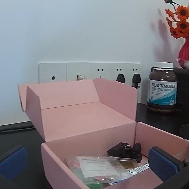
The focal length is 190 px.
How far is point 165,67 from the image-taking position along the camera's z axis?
579mm

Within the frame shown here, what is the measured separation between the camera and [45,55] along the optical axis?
0.525 meters

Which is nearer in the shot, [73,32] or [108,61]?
[73,32]

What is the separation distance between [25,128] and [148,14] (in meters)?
0.665

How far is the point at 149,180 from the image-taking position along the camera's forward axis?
7.13 inches

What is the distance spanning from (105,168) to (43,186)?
0.286 feet

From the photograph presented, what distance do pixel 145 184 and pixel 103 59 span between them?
0.513m

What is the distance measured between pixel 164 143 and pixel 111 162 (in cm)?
9.1

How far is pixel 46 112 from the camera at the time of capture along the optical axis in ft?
1.097

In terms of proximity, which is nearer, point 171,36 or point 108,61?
point 108,61

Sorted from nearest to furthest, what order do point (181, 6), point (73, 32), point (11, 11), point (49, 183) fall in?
point (49, 183) → point (11, 11) → point (73, 32) → point (181, 6)

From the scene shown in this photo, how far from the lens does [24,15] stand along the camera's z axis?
1.547 feet

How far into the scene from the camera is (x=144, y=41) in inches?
29.83

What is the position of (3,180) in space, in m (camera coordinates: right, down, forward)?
(-0.040, 0.037, 0.071)

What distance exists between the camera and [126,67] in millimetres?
702

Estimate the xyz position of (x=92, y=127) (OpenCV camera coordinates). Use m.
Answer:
(-0.002, 0.052, 0.297)

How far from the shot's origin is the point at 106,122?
318mm
